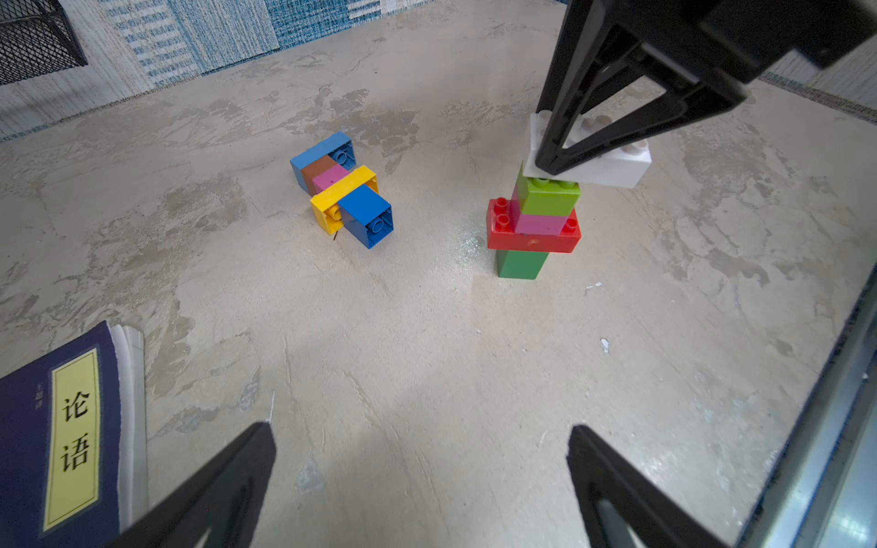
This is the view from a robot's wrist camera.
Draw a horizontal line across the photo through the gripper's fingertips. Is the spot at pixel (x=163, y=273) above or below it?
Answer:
above
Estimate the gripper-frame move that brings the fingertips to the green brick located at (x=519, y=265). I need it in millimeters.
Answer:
75 mm to the right; 23 mm down; 156 mm forward
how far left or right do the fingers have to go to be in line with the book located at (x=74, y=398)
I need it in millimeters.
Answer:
224 mm to the left
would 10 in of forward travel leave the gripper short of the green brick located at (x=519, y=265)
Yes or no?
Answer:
no
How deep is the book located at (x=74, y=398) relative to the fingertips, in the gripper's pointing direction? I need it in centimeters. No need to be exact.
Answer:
8 cm
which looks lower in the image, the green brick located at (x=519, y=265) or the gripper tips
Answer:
the gripper tips
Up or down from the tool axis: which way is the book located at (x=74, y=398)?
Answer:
down
